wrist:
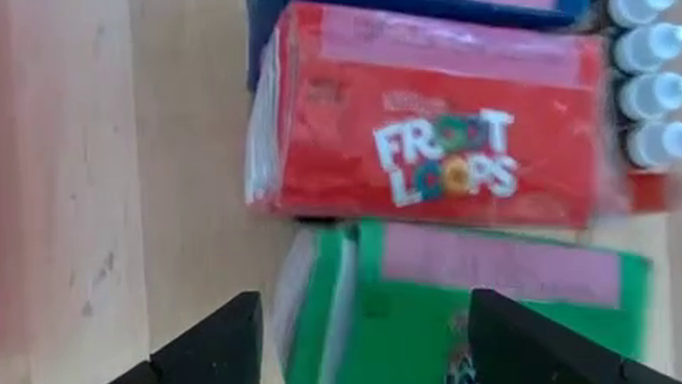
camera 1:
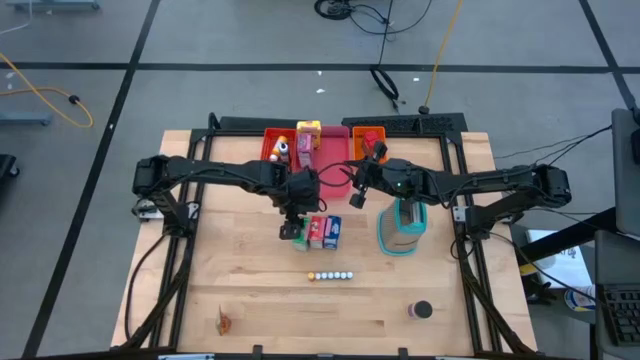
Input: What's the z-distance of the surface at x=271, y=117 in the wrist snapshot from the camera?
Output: 110mm
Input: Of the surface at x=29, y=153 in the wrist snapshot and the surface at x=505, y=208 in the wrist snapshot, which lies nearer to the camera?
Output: the surface at x=505, y=208 in the wrist snapshot
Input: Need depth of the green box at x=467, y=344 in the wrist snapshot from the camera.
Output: 109mm
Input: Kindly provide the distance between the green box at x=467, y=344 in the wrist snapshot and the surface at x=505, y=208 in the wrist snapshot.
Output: 28mm
